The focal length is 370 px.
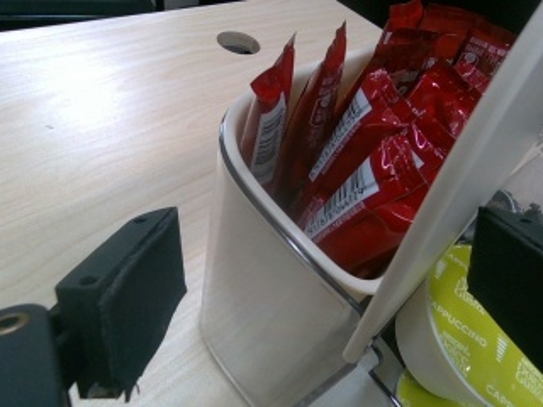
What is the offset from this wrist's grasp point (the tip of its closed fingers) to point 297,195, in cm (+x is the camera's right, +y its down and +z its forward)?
(-0.5, -1.0, 2.5)

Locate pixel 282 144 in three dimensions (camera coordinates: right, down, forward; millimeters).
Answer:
(4, -20, 126)

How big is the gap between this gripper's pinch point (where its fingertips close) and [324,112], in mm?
38

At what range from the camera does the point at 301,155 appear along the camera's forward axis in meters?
0.13

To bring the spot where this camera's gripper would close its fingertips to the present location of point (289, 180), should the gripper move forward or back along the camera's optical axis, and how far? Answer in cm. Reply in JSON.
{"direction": "forward", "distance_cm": 2.6}

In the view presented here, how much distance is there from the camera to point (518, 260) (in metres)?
0.07

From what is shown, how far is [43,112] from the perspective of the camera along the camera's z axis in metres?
0.28

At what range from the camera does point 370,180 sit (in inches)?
3.79

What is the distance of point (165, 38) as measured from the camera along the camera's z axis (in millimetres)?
385

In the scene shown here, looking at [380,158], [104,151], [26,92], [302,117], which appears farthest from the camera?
[26,92]

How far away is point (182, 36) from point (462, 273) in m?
0.38

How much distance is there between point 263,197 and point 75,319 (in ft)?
0.16

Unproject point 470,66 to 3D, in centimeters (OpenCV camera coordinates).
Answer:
(8.2, -5.6, 14.7)

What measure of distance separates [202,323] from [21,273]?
0.338ft

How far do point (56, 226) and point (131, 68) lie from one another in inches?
6.97

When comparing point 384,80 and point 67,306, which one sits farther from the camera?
point 384,80

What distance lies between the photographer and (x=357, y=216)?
100mm

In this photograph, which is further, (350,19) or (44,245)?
(350,19)

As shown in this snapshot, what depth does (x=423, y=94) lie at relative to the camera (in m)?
0.14

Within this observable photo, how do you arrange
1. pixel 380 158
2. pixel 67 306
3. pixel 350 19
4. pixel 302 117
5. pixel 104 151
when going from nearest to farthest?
pixel 67 306
pixel 380 158
pixel 302 117
pixel 104 151
pixel 350 19

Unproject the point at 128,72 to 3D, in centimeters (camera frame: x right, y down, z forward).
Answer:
(-12.8, -11.8, 33.4)

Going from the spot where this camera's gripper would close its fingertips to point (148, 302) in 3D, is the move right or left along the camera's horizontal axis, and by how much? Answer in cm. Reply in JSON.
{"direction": "left", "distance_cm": 4.1}

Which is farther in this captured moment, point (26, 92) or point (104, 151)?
point (26, 92)

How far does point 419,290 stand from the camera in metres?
0.11

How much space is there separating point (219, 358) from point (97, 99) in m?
0.23

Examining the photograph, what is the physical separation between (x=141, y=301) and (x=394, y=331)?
97mm

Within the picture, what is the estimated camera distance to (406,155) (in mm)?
92
